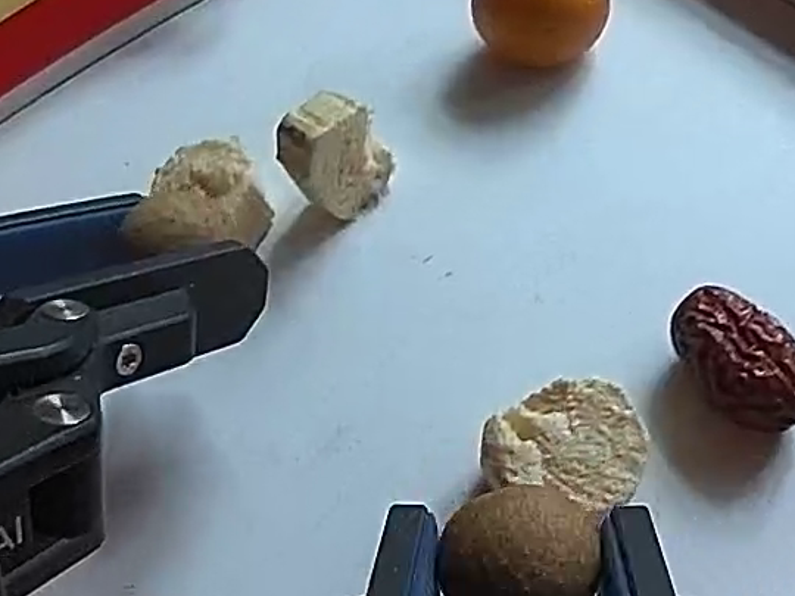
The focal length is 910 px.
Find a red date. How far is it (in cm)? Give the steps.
Pixel: (742, 356)
Edges: (697, 288), (789, 428)
Size in pixels = √((789 - 697)² + (428 - 288)²) = 168 px
Physical size ≈ 3.0 cm
Depth = focal length · physical size / size in pixels = 910 · 3.0 / 168 = 16.2 cm
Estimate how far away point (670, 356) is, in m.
0.17
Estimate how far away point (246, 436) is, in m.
0.17
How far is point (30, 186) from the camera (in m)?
0.23
